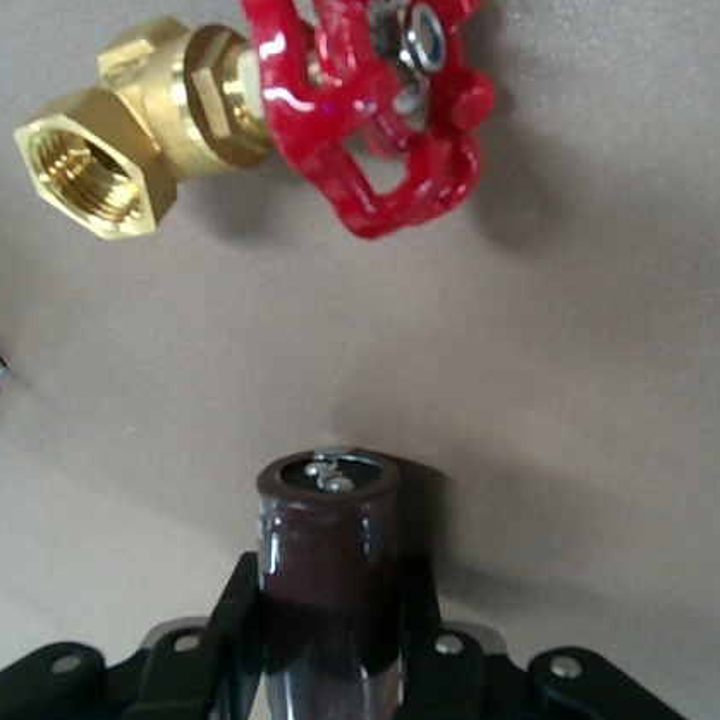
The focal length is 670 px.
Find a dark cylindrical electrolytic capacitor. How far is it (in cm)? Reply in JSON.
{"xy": [329, 552], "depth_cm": 13.0}
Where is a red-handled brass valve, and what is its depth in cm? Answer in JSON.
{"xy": [353, 59], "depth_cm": 7.7}
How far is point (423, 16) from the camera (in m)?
0.09
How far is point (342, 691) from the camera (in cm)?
13.8
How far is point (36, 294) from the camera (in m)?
0.17
